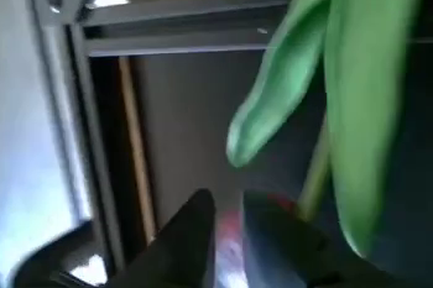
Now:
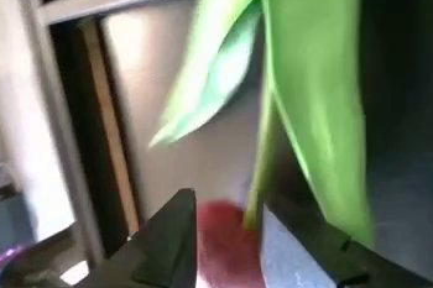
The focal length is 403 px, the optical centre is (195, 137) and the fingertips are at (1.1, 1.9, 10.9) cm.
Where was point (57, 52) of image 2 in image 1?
[95, 80]
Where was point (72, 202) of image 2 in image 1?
[93, 205]
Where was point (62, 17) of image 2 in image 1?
[105, 53]
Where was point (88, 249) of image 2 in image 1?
[109, 248]
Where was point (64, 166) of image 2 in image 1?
[92, 179]
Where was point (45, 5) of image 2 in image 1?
[88, 40]
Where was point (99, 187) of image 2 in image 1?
[120, 192]
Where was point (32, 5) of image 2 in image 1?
[75, 38]
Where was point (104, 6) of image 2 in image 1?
[154, 50]
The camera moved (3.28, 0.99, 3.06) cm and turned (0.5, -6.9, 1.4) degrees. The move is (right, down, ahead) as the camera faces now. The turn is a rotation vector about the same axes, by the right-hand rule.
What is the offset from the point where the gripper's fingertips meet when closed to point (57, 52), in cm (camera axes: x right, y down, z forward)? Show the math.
Same point in image 1: (95, 80)
Lens distortion: small
Without the rotation = (95, 80) rotated by (-0.5, 6.9, -1.4) degrees = (144, 87)
Disparity in x = 144 - 57 = 87 px
Pixels from centre = 144 - 195 = -51 px
Depth = (focal length · move right - pixels from centre · move ahead) / disparity = (403 · 3.28 - (-51) · 3.06) / 87 = (1321.84 - (-156.06)) / 87 = 1477.9 / 87 = 17.0 cm
Right of the camera = (x - centre x) · depth / focal length = (57 - 195) · 17.0 / 403 = -5.8 cm
Down from the camera = (y - centre y) · depth / focal length = (52 - 137) · 17.0 / 403 = -3.6 cm
From the fingertips = (right, down, depth) - fingertips = (-5.8, -3.6, 17.0) - (1.1, 1.9, 10.9) = (-6.9, -5.5, 6.1) cm
Would the fingertips close on that exact spot? no
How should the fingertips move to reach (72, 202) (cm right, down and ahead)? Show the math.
Same point in image 1: (93, 205)
Lens distortion: small
Without the rotation = (93, 205) rotated by (-0.5, 6.9, -1.4) degrees = (145, 209)
Disparity in x = 145 - 72 = 73 px
Pixels from centre = 145 - 195 = -50 px
Depth = (focal length · move right - pixels from centre · move ahead) / disparity = (403 · 3.28 - (-50) · 3.06) / 73 = (1321.84 - (-153)) / 73 = 1474.84 / 73 = 20.2 cm
Right of the camera = (x - centre x) · depth / focal length = (72 - 195) · 20.2 / 403 = -6.2 cm
Down from the camera = (y - centre y) · depth / focal length = (202 - 137) · 20.2 / 403 = 3.3 cm
From the fingertips = (right, down, depth) - fingertips = (-6.2, 3.3, 20.2) - (1.1, 1.9, 10.9) = (-7.3, 1.4, 9.3) cm
Would the fingertips close on that exact spot? no
